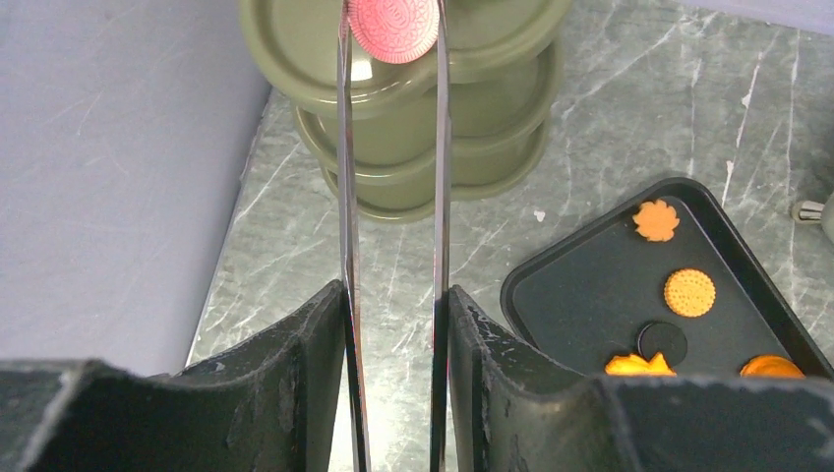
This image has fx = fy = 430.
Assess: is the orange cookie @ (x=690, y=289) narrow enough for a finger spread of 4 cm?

No.

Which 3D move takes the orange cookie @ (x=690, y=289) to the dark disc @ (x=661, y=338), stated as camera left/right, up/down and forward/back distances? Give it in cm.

left by 3.3, down by 4.8, back by 0.4

